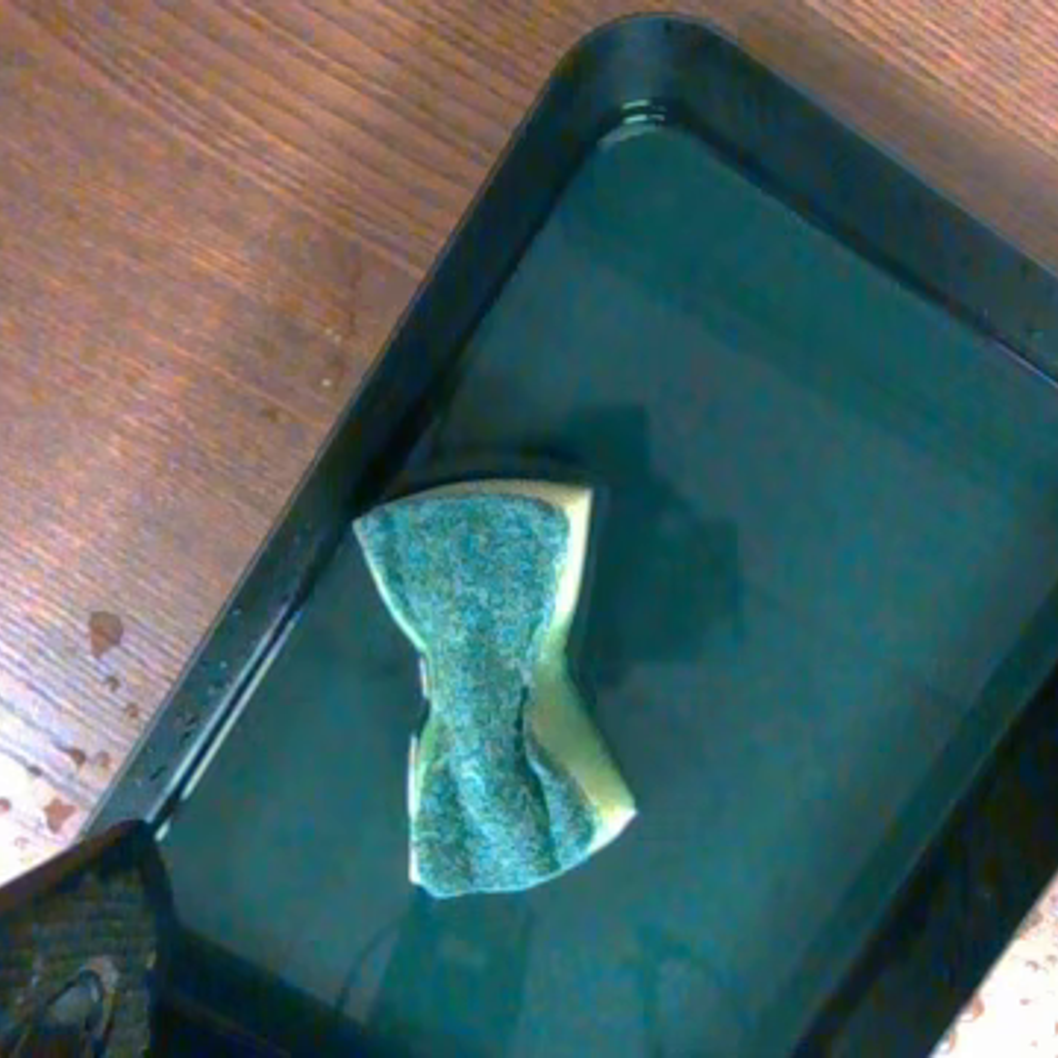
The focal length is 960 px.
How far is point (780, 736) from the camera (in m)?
0.249
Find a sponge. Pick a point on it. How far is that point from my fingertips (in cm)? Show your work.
Where the fingertips would meet: at (639, 869), depth ≈ 9.5 cm
Sponge: at (477, 545), depth ≈ 21.1 cm
Forward = object depth - fingertip depth = 21.1 - 9.5 = 11.6 cm
Right of the fingertips ≈ -3.7 cm
Down from the fingertips ≈ -3.1 cm
Total distance = √(forward² + right² + down²) = √(11.6² + (-3.7)² + (-3.1)²) = 12.6 cm
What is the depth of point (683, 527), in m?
0.243
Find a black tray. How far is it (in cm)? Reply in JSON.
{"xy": [947, 512], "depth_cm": 24.6}
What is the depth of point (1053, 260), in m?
0.244
